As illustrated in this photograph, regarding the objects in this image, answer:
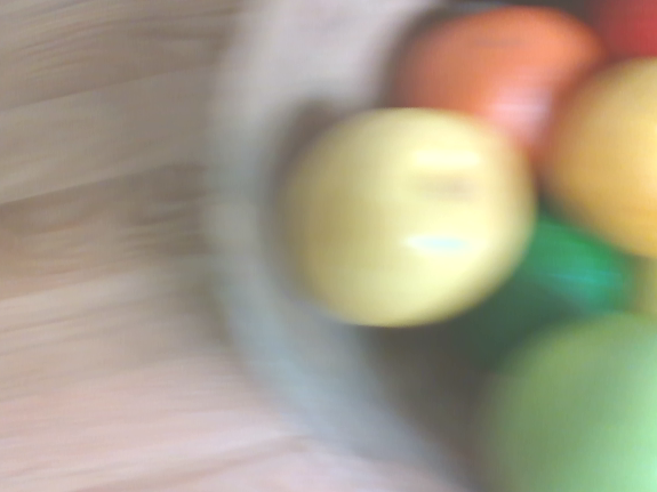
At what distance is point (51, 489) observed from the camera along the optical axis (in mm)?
344

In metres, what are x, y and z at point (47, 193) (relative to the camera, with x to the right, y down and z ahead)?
(-0.140, -0.026, 0.346)

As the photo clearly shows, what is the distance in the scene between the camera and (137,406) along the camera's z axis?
1.108ft

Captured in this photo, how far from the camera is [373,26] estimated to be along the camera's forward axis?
308 millimetres

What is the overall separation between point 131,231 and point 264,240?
0.273ft

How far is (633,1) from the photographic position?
0.911 feet

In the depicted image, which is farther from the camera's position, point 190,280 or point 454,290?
point 190,280

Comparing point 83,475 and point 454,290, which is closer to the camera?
point 454,290

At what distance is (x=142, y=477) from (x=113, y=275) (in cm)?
10.0

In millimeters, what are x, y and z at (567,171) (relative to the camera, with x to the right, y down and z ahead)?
(93, -29, 274)

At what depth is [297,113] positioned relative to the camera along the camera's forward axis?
11.89 inches

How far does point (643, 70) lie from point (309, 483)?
0.234 meters

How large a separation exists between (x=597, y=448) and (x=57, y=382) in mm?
247

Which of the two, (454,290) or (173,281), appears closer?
(454,290)

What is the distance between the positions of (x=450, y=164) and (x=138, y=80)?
7.22 inches

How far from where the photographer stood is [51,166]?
13.66 inches

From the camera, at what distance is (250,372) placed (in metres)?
0.339

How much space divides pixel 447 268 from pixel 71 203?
0.660 feet

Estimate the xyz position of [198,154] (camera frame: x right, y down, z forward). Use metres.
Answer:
(-0.065, -0.045, 0.343)

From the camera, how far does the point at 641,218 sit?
0.260 m

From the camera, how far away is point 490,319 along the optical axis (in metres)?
0.292
